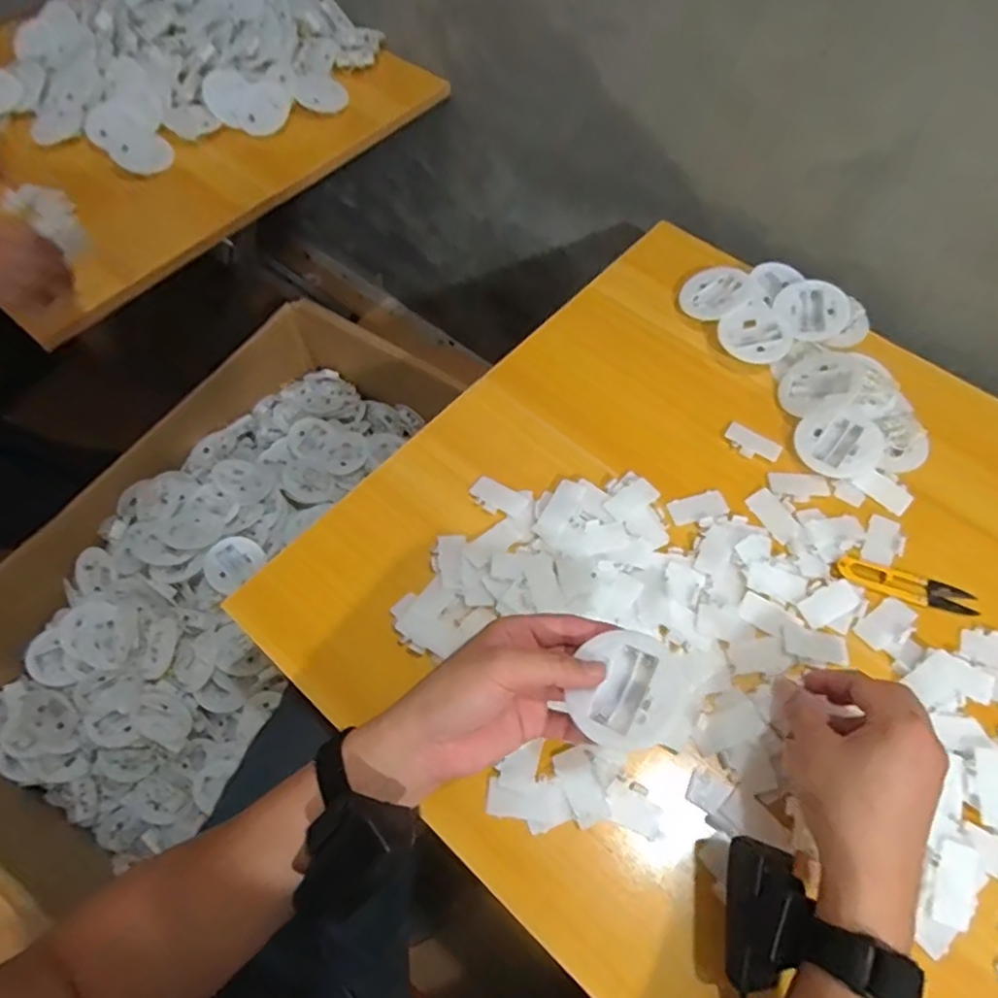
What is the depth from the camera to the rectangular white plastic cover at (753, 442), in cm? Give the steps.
Edges: (724, 430), (779, 458)
Real span across the line of sight ≈ 5.4 cm
Span in pixels = √((779 - 724)² + (458 - 430)²) = 62 px
Focal length ≈ 620 px
Distance = focal length · real span / span in pixels = 620 · 5.4 / 62 = 54.0 cm
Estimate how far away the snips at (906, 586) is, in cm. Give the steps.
Edges: (832, 568), (976, 608)
Real span across the line of sight ≈ 11.6 cm
Span in pixels = √((976 - 832)² + (608 - 568)²) = 149 px
Distance = focal length · real span / span in pixels = 620 · 11.6 / 149 = 48.3 cm
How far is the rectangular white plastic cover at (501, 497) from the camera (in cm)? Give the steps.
Edges: (469, 488), (532, 511)
Real span across the line of sight ≈ 5.6 cm
Span in pixels = √((532 - 469)² + (511 - 488)²) = 67 px
Distance = focal length · real span / span in pixels = 620 · 5.6 / 67 = 51.8 cm
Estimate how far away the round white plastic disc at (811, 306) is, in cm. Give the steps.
Edges: (772, 308), (851, 308)
Real span across the line of sight ≈ 7.6 cm
Span in pixels = 851 - 772 = 79 px
Distance = focal length · real span / span in pixels = 620 · 7.6 / 79 = 59.6 cm
